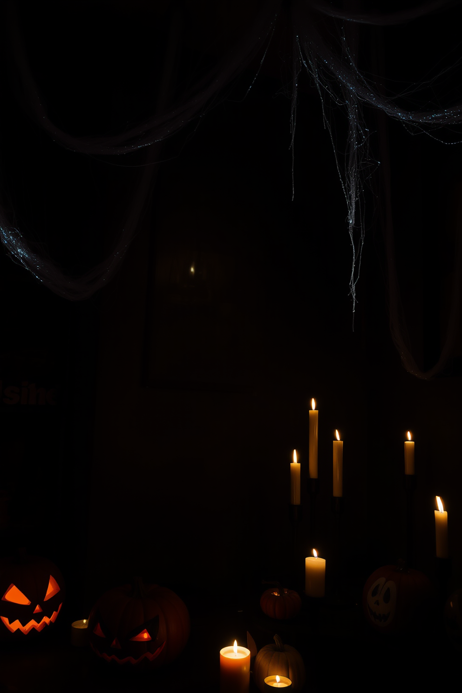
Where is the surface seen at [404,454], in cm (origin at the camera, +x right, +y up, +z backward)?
(63, -39, -180)

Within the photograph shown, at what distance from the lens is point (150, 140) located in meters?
1.49

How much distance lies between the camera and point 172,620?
1413 mm

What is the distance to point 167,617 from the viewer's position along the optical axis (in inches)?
55.5

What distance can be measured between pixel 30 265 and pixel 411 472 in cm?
143

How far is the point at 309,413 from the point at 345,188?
41.7 inches

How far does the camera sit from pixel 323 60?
4.54 feet

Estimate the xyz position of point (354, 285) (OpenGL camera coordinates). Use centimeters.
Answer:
(54, 27, -218)

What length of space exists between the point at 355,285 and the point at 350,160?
0.67 metres

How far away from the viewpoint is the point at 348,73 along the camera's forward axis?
1.35 metres

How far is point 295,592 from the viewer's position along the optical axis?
5.16 feet

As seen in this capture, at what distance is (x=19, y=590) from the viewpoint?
1.50 metres

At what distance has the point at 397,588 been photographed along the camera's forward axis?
4.66 feet

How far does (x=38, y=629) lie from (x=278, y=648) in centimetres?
75

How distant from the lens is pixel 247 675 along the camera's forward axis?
1.23 m

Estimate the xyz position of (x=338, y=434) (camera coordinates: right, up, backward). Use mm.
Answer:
(368, -303, -1698)
